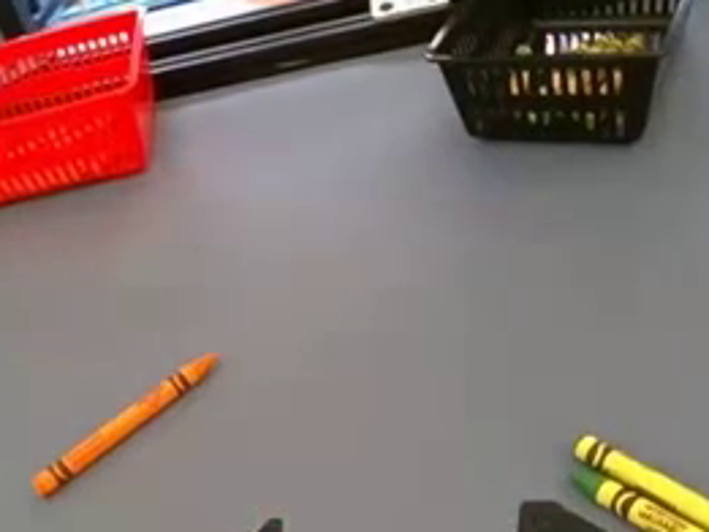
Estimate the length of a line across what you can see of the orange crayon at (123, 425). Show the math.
Physical size ~ 9.2 cm
Endpoints: (36, 490), (217, 356)
Apparent size = sqrt((217 - 36)**2 + (490 - 356)**2) = 225 px
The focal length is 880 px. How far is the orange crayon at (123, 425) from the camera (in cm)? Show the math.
Depth = focal length * physical size / apparent size = 880 * 9.2 / 225 = 36.0 cm
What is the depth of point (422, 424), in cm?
32.6
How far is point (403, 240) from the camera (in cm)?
41.1
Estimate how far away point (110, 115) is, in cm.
49.0
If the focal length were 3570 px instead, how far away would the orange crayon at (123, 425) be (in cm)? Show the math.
Depth = focal length * physical size / apparent size = 3570 * 9.2 / 225 = 146.0 cm
